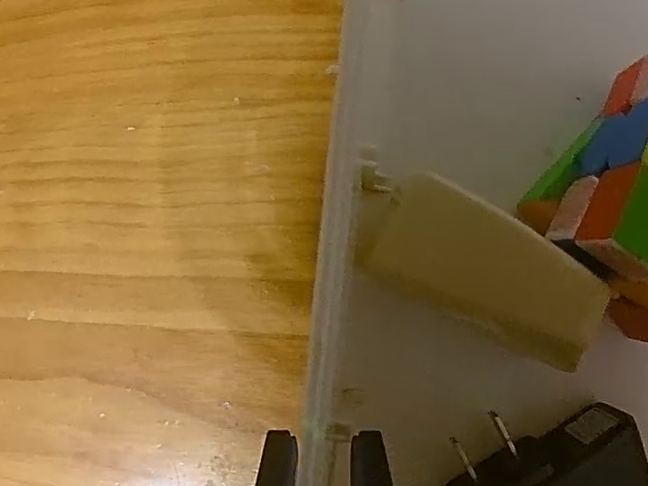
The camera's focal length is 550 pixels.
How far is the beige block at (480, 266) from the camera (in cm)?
13.3
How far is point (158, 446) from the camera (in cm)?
18.9
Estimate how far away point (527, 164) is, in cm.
16.8
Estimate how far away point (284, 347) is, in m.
0.186
